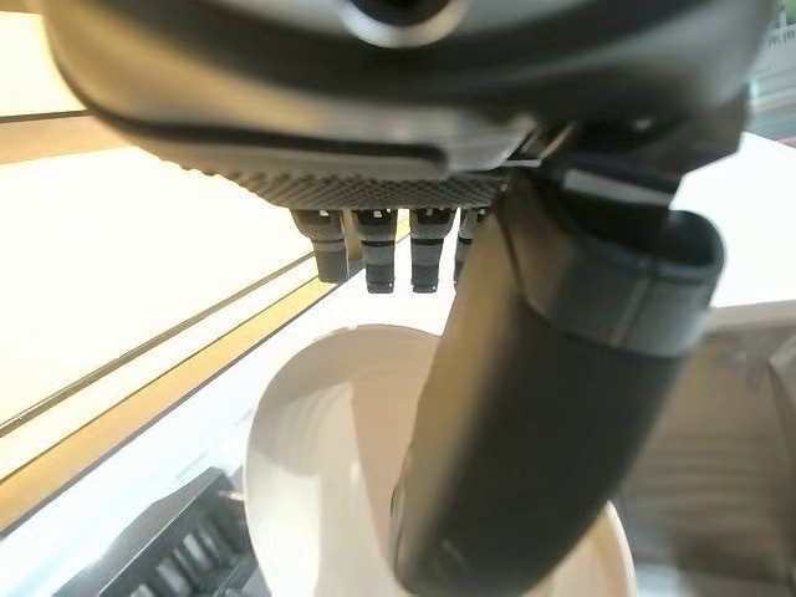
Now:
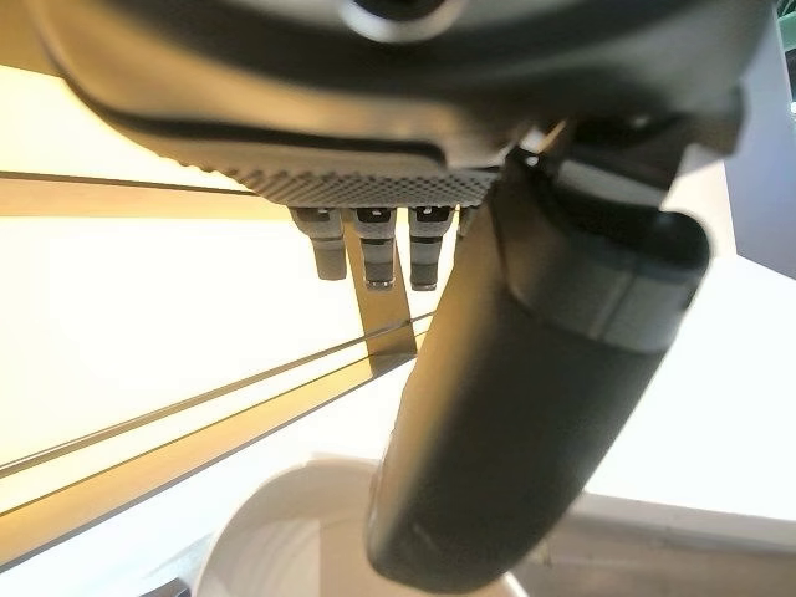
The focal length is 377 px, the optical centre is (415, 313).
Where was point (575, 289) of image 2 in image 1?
on the gripper
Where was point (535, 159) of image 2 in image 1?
on the gripper
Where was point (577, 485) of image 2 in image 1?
on the gripper
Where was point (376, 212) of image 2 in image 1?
on the gripper
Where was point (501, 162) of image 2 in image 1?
on the gripper
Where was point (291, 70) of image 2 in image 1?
on the gripper
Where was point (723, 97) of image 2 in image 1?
on the gripper
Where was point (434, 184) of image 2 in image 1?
on the gripper
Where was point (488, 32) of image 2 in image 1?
on the gripper
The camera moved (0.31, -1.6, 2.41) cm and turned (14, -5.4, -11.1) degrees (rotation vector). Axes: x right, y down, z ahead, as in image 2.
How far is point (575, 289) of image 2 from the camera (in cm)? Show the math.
Same point in image 1: it moves with the camera, so can't triangulate
Estimated depth ~ 5.2 cm
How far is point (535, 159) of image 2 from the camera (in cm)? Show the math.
Same point in image 1: it moves with the camera, so can't triangulate
Estimated depth ~ 5.7 cm
